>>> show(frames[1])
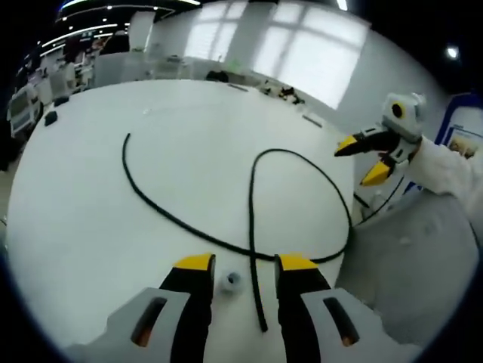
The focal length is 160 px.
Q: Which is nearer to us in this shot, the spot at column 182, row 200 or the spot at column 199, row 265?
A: spot at column 199, row 265
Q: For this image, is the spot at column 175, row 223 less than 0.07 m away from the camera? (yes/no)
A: no
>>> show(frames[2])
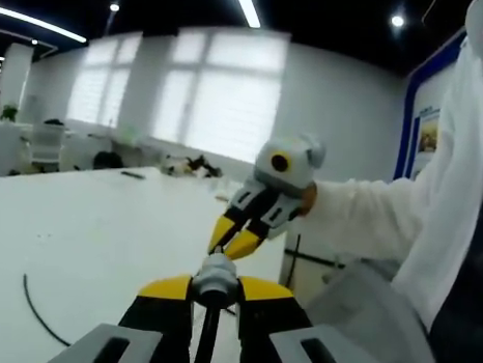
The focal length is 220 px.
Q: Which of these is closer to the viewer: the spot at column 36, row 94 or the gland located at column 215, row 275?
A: gland located at column 215, row 275
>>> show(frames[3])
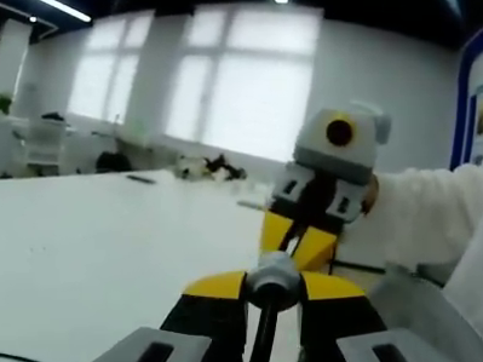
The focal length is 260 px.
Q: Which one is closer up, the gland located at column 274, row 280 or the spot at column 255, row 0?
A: gland located at column 274, row 280
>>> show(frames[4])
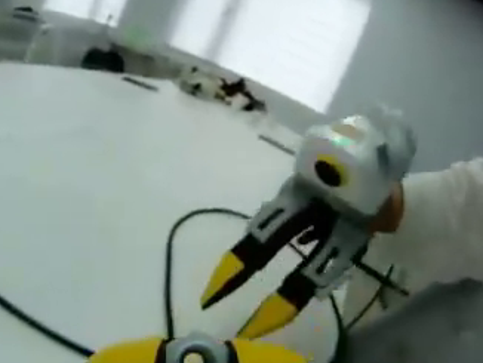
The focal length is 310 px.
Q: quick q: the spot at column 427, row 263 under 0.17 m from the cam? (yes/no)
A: no
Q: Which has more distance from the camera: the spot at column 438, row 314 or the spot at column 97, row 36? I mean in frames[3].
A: spot at column 97, row 36
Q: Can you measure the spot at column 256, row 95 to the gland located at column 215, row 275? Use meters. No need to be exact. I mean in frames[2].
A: 2.65
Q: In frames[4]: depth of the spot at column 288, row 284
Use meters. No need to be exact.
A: 0.22
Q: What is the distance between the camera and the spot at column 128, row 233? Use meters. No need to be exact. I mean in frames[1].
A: 0.15
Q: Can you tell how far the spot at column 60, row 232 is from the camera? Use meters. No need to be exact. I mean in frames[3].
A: 0.59
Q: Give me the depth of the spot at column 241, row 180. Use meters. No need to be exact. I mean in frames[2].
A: 2.67
